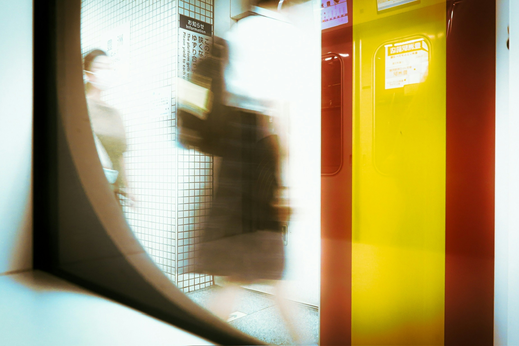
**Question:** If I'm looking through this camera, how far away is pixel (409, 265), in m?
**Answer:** Approximately 1.34 m

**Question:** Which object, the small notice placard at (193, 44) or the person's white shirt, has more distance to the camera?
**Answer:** The small notice placard

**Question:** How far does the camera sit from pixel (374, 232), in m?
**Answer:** Approximately 1.42 m

